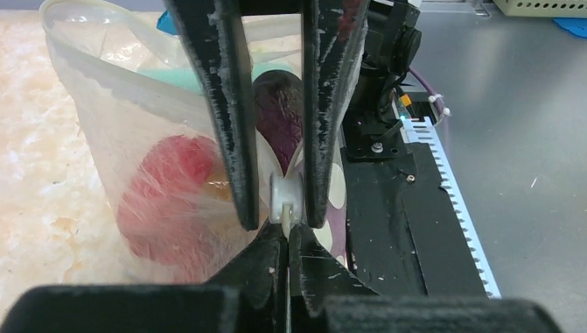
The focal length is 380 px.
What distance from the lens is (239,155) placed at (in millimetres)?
98

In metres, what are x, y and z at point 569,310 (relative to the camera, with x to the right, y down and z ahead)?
(0.242, 0.126, 0.330)

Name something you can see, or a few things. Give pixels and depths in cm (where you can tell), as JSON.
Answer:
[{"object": "food", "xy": [167, 185]}, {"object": "zip-top bag", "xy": [107, 119]}, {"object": "zipper", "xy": [284, 206], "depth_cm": 11.8}]

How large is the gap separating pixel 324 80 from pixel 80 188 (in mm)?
386

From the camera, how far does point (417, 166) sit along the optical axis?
0.43m

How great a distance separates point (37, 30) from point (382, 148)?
0.57 meters

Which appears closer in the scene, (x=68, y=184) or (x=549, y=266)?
(x=549, y=266)

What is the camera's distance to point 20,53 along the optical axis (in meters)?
0.55

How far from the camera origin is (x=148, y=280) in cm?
33.3

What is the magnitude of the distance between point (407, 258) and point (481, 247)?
0.08 metres

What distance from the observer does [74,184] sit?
398 mm

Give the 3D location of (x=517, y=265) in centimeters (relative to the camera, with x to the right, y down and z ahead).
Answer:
(21.2, 9.4, 35.7)

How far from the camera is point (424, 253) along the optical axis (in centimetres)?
35.8

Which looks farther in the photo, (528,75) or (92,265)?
(528,75)

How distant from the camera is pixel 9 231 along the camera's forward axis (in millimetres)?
357

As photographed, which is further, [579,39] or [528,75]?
[579,39]

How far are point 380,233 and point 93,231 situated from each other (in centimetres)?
28.1

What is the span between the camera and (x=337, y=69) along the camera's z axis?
90mm
